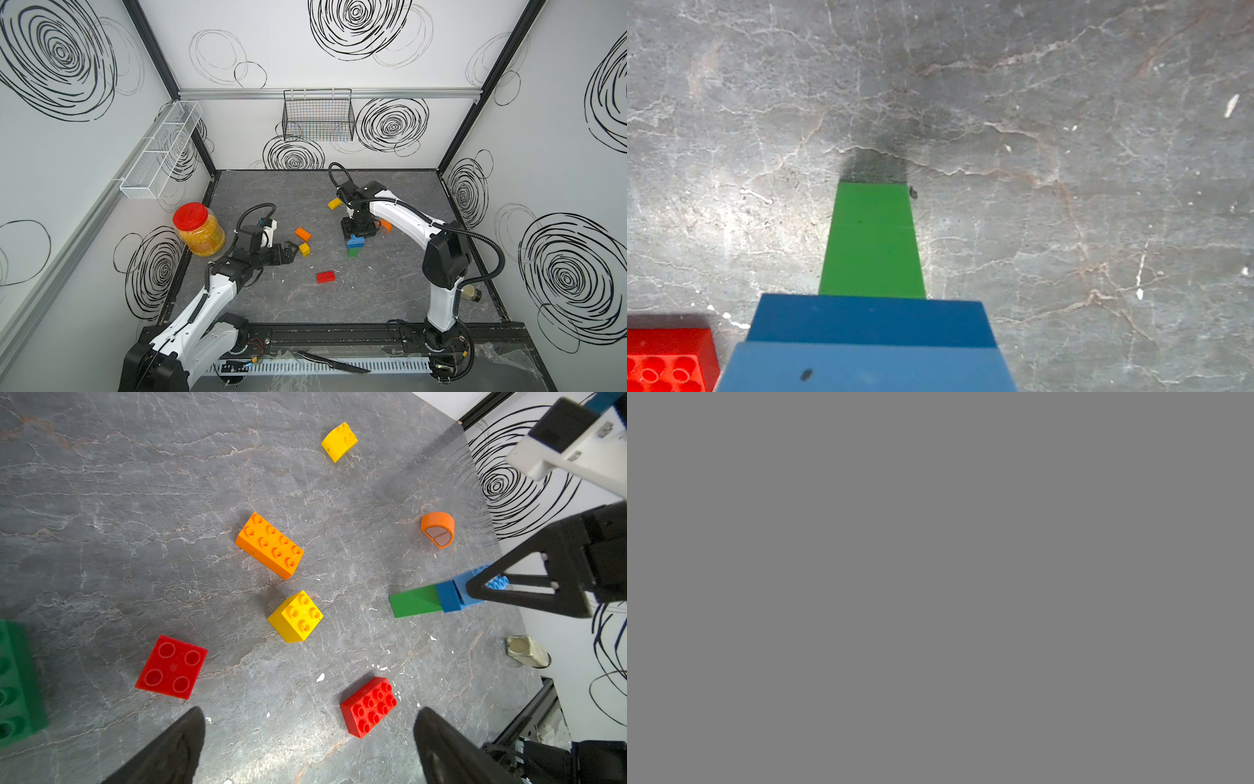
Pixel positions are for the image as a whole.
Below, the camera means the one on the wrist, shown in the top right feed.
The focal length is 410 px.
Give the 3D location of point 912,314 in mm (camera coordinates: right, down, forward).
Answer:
(-8, 28, 107)

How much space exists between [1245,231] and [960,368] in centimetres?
18.7

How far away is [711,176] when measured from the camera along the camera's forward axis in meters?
0.173

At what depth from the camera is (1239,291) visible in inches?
9.27

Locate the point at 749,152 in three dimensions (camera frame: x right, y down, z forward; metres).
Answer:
(-0.086, -0.018, 0.171)

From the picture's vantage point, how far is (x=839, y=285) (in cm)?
12.0

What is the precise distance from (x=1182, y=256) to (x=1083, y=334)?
0.195 feet

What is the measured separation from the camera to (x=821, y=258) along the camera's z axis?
0.197 m

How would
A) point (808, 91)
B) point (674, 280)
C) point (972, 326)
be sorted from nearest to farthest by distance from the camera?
point (972, 326), point (808, 91), point (674, 280)

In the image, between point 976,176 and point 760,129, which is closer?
point 760,129

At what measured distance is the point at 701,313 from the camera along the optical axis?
0.657ft

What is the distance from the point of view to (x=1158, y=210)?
211 millimetres

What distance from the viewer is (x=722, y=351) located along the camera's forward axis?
0.211 meters

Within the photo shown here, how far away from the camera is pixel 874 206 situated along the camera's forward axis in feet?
0.547

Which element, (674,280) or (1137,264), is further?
(1137,264)

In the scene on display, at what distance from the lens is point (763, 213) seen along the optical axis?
184 millimetres

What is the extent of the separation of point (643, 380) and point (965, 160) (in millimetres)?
195

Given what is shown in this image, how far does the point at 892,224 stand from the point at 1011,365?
125 mm

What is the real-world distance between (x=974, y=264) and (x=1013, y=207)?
0.108ft

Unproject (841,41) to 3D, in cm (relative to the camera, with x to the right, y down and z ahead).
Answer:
(-4.1, -5.8, 16.0)

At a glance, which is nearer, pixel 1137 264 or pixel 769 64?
pixel 769 64

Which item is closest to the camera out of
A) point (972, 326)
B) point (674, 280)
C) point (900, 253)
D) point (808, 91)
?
point (972, 326)

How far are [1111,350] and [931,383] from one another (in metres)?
0.184
